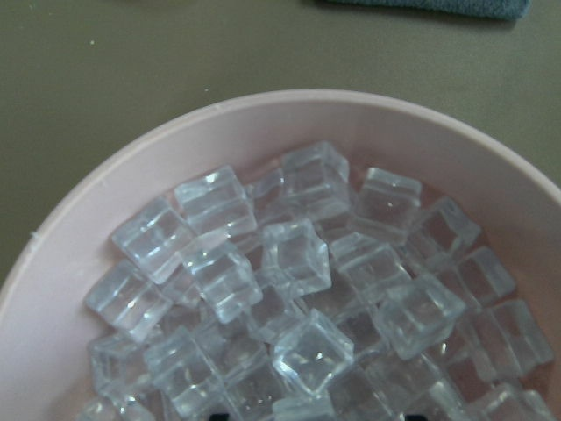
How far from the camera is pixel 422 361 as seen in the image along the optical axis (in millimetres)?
158

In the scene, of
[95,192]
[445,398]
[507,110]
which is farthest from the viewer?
[507,110]

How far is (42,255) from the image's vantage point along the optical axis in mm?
132

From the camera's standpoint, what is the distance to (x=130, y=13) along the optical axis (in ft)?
0.790

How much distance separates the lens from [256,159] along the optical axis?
6.29 inches

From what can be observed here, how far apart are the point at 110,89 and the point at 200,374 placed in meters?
0.167

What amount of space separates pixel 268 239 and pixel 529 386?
0.369 feet

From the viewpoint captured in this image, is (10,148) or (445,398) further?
(10,148)

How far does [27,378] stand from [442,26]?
10.29 inches

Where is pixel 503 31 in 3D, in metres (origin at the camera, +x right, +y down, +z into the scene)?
(0.127, -0.102, 0.231)

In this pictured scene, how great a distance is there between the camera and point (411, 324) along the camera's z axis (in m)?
0.157

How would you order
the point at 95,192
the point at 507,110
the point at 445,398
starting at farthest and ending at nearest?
1. the point at 507,110
2. the point at 445,398
3. the point at 95,192

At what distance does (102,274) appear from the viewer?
6.31 inches

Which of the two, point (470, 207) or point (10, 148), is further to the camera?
point (10, 148)

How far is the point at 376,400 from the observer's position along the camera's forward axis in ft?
0.515

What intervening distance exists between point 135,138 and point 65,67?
0.202 feet

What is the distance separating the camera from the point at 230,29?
0.237 metres

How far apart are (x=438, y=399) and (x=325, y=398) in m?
0.043

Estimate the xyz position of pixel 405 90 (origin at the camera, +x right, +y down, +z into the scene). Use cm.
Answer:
(7.0, -6.7, 22.9)

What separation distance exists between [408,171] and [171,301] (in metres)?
0.109

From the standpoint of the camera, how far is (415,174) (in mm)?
153

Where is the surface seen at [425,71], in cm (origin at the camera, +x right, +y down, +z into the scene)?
(8.2, -7.8, 23.0)

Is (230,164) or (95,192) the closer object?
(95,192)
